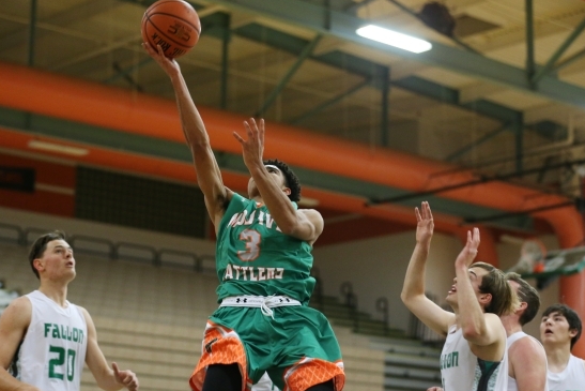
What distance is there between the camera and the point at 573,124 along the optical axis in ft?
121

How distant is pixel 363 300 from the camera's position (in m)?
39.7

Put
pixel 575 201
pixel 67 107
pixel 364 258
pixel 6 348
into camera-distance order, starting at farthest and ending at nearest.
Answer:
pixel 364 258 → pixel 575 201 → pixel 67 107 → pixel 6 348

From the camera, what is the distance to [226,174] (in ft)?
99.3

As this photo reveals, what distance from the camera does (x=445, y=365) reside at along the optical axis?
989 centimetres

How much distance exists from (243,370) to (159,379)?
20.3 meters

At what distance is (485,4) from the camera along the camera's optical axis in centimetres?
2691

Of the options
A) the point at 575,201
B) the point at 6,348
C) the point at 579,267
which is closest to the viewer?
the point at 6,348

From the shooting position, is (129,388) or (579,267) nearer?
(129,388)

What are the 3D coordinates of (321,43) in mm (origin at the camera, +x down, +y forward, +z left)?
(-2704, 30692, -514)

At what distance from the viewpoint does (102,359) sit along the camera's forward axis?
11.4m

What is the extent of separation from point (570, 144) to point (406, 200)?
3615 mm

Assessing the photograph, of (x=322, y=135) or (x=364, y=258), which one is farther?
(x=364, y=258)

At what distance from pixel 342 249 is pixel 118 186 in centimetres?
640

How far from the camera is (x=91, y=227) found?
36.8m

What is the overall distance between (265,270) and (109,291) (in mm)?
22885

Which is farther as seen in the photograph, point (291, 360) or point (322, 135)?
point (322, 135)

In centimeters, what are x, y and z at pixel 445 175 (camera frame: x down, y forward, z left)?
(-37, 3128, -278)

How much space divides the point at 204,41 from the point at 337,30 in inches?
319

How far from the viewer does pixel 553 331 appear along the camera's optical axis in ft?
41.6

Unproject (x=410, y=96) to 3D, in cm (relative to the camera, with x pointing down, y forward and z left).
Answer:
(-204, 3567, -243)

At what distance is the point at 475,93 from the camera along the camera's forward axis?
113 feet

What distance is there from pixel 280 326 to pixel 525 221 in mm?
29965
